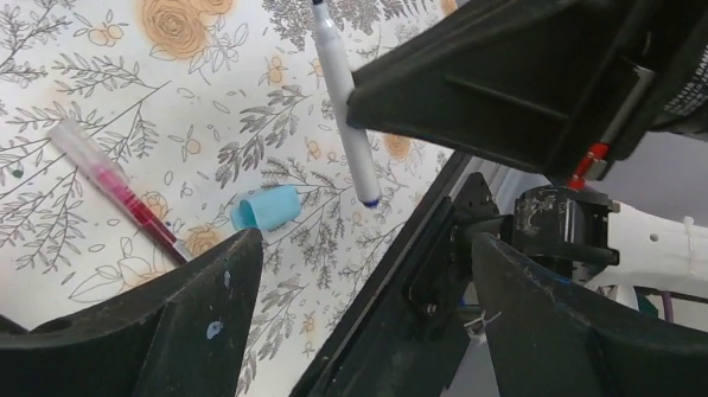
### how far left-right is the thin magenta pen at [69, 139] relative to the hand
[cm]
14.6 cm left

### Report fingertip-to-light blue cap at [265, 210] range. [cm]
roughly 15.9 cm

### Along the approach direction, how far is the thin magenta pen at [69, 139] past the fingertips? [cm]
roughly 7.9 cm

